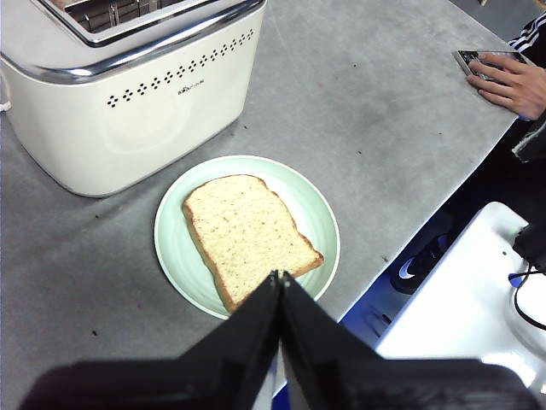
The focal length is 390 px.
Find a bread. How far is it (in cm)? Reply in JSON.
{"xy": [246, 235], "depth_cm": 42.2}
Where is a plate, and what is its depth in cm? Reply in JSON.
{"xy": [321, 225], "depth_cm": 45.4}
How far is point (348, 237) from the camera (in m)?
0.470
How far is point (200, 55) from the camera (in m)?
0.346
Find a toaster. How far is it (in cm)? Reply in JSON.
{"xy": [127, 102], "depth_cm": 31.9}
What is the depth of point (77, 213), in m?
0.406
